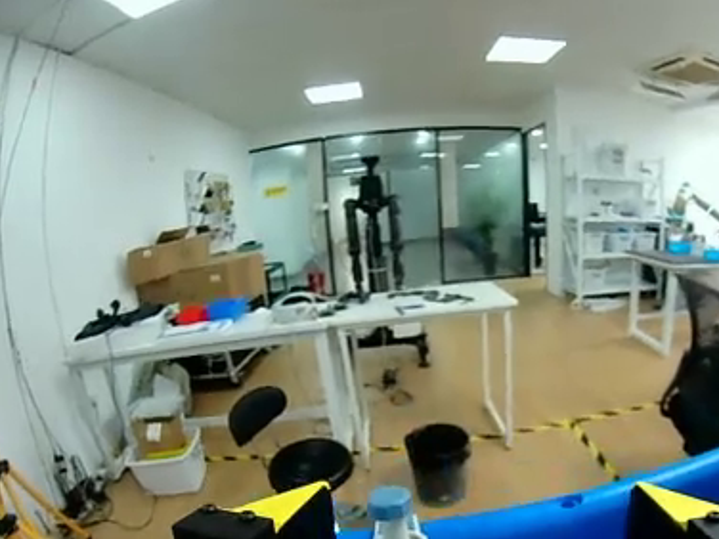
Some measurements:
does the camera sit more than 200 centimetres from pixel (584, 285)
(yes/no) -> yes
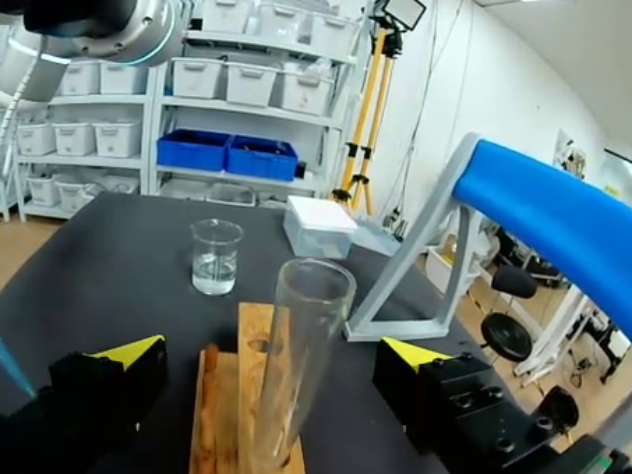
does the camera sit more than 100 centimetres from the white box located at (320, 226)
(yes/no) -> no
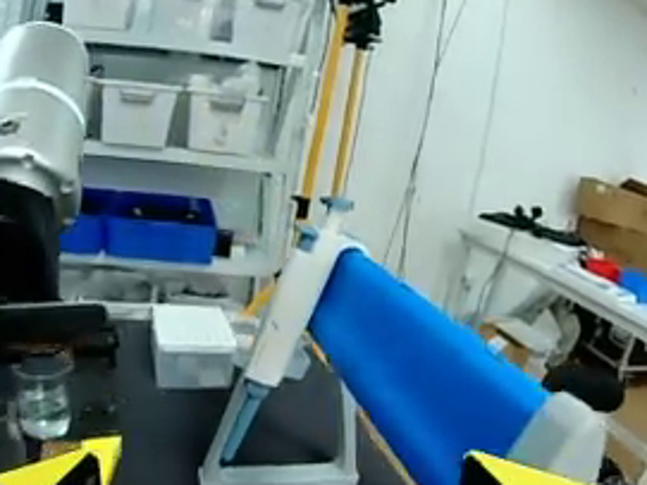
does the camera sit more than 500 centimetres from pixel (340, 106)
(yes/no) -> no
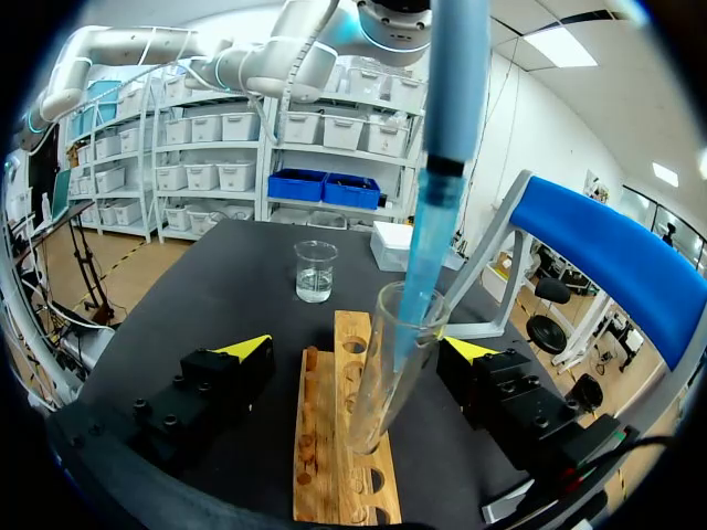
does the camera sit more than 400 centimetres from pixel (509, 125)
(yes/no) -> no
